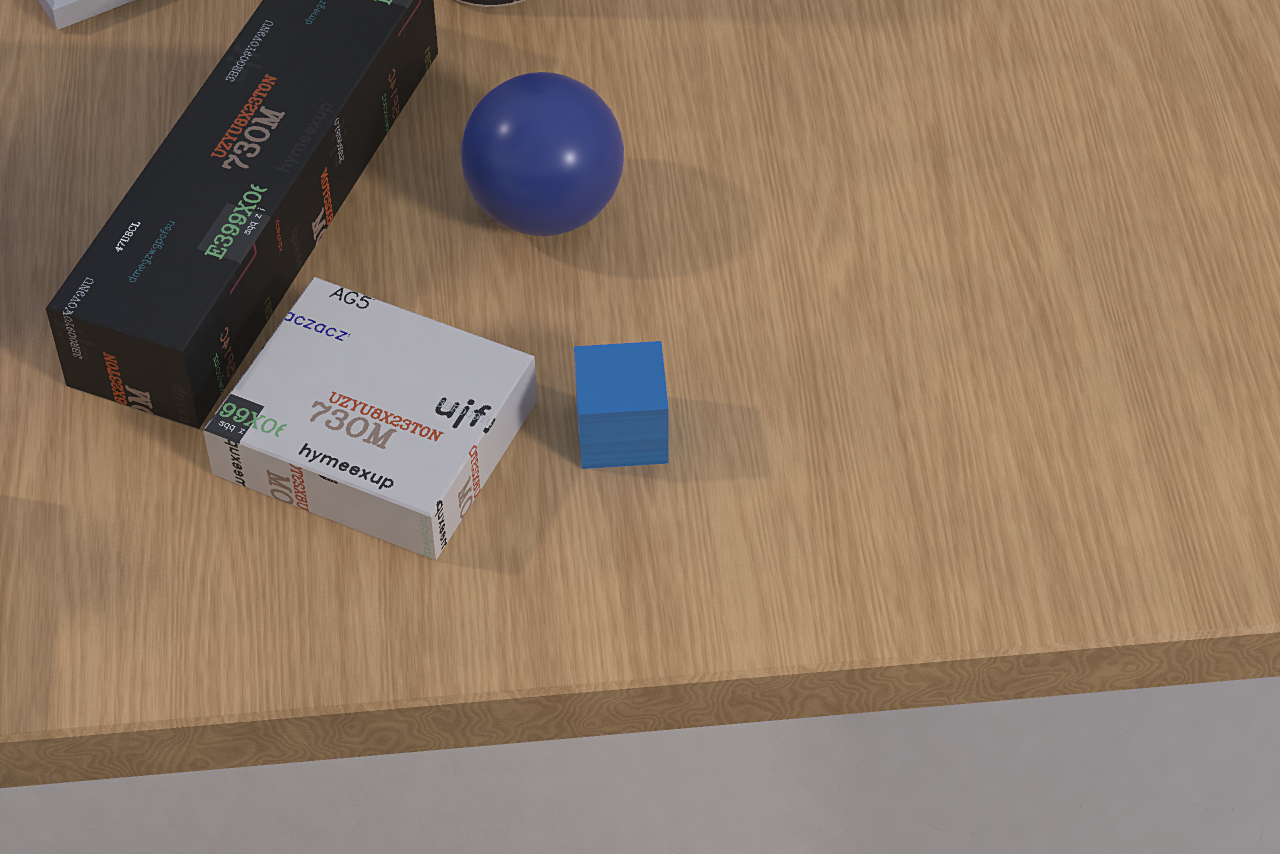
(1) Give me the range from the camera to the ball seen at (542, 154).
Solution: 0.935m
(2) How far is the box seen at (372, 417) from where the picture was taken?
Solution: 0.896m
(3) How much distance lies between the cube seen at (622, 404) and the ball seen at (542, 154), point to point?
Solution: 0.098m
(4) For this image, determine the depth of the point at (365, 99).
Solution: 0.979m
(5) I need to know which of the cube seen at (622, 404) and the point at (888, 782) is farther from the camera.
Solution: the point at (888, 782)
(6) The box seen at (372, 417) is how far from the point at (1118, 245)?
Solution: 0.273m
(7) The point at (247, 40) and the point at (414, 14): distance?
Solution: 0.062m
